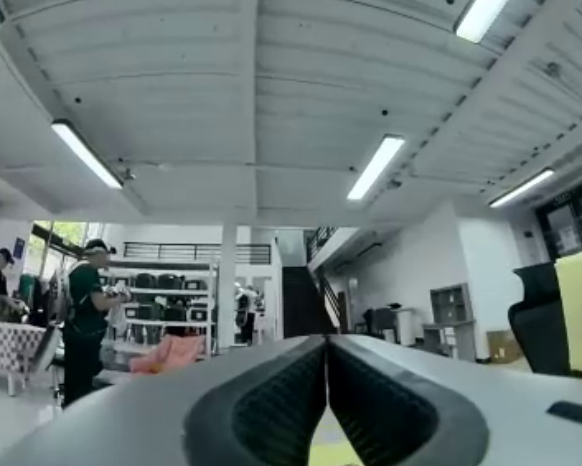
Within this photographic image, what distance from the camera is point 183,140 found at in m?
2.52

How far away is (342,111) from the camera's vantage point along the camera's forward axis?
213.7 cm

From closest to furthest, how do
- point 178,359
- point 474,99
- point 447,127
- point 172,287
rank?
point 474,99 → point 447,127 → point 178,359 → point 172,287

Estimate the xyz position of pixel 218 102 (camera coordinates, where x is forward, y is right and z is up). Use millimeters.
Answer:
(2046, -672, 1153)

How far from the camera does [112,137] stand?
236.4 centimetres

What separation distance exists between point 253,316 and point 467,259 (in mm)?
5286

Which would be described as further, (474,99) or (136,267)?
(136,267)

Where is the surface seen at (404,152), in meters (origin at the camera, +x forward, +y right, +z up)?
(2.709, 1.363, 0.977)

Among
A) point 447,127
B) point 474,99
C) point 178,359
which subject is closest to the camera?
point 474,99

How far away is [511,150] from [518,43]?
6.208 ft

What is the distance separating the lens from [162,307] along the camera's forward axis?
324.7cm

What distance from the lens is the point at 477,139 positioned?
7.766ft

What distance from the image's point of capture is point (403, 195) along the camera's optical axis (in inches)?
144.47

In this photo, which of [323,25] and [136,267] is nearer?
[323,25]

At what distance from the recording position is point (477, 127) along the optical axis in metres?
2.19

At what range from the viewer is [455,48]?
1373 mm

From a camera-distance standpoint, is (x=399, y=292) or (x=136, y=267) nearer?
(x=136, y=267)

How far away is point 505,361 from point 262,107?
4486 mm

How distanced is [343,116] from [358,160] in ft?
2.68

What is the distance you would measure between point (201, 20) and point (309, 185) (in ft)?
8.09

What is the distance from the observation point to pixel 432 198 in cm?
379.9

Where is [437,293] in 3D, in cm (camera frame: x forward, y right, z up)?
(390.1, 256.1, -112.3)

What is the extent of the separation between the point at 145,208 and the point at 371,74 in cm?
388.8
